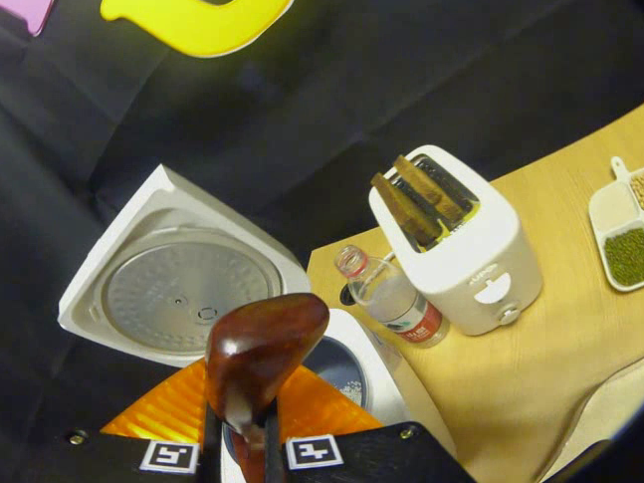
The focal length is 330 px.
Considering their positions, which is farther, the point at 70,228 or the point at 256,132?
the point at 70,228

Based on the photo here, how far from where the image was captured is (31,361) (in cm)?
54.0

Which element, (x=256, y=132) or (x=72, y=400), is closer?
(x=256, y=132)

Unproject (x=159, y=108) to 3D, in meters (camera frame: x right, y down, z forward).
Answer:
(-0.284, -0.279, 0.481)

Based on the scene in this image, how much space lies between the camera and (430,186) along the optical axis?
1.015 feet

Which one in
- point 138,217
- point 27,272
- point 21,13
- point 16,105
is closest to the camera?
point 138,217

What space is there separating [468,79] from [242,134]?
0.414 meters

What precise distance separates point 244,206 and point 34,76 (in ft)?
2.022

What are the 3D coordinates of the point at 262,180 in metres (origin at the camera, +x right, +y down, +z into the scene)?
(-0.113, -0.133, 0.601)

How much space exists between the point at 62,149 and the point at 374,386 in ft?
2.687

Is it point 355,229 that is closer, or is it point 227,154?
point 227,154

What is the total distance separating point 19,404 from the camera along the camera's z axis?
47.0 cm

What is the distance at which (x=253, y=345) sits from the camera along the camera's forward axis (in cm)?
7.4

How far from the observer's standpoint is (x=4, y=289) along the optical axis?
50.5 centimetres

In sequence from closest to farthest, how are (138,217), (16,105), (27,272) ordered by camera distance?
(138,217) → (16,105) → (27,272)

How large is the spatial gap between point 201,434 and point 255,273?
238 millimetres

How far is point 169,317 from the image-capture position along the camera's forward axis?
1.011ft

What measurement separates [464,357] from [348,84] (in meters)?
0.473

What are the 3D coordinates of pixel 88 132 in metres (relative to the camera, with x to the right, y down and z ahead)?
(-0.491, -0.267, 0.515)

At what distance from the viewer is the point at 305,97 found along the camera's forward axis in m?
0.475

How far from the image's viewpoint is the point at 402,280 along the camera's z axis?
314mm

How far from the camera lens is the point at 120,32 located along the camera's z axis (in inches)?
14.06

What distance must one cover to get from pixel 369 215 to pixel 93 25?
0.699 meters
